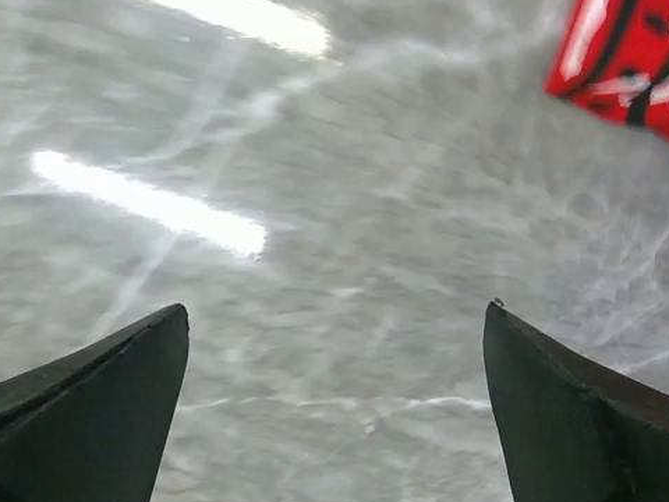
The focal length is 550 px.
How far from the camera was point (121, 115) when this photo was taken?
11.33 inches

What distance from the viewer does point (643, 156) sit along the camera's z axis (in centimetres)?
24.4

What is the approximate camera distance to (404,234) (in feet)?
0.905

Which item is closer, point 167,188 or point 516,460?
point 516,460

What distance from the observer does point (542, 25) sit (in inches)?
9.36

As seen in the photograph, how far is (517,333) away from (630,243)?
0.171 meters

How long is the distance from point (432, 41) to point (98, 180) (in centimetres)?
19.0

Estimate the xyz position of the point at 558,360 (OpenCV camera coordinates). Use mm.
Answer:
(42, 21, 102)

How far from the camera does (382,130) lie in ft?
0.865

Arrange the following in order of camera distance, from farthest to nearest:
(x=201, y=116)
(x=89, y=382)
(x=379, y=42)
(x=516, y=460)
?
(x=201, y=116), (x=379, y=42), (x=516, y=460), (x=89, y=382)

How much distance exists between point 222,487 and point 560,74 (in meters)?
0.300

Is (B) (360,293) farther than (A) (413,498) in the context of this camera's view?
No

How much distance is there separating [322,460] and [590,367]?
25.1 centimetres

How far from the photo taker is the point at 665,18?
215 millimetres

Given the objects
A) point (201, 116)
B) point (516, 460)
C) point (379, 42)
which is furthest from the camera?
point (201, 116)

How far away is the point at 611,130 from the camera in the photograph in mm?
244

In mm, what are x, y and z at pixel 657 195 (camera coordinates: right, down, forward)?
(150, -25, 248)

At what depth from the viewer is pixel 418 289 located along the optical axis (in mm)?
282

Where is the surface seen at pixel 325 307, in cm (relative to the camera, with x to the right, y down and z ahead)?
(-0.5, 3.0, 29.5)

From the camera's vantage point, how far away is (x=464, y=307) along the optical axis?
28.0cm

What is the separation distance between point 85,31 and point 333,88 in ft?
0.429

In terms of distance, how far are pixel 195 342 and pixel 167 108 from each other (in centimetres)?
13.0

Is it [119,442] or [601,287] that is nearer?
[119,442]
